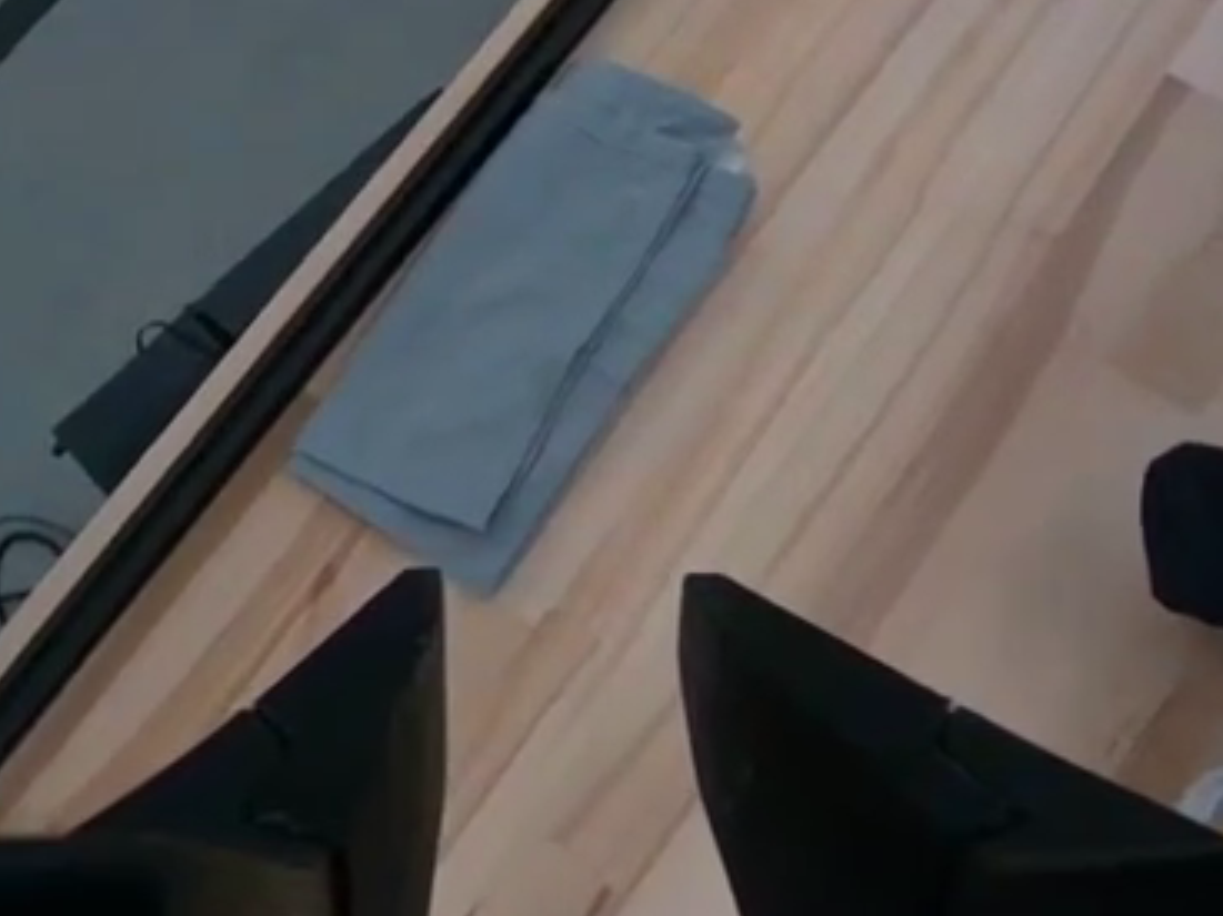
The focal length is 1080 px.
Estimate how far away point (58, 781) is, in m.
0.473
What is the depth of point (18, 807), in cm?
47.1
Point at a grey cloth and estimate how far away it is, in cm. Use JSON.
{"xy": [564, 271], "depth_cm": 50.6}
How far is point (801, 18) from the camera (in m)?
0.551
